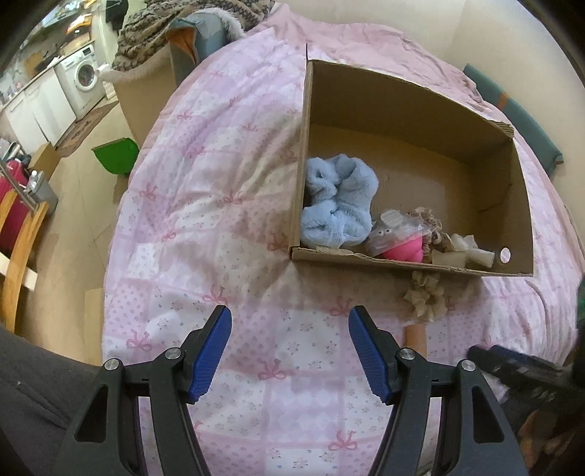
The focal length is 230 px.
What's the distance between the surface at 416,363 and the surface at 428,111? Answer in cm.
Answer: 25.7 centimeters
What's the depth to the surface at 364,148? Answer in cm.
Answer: 25.2 centimeters
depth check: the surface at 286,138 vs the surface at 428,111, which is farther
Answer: The surface at 286,138
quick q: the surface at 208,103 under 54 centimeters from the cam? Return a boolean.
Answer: True
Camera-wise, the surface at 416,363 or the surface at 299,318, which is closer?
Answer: The surface at 416,363
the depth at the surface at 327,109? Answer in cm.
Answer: 22.4 centimeters
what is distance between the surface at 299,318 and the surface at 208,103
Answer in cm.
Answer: 33.1 centimeters
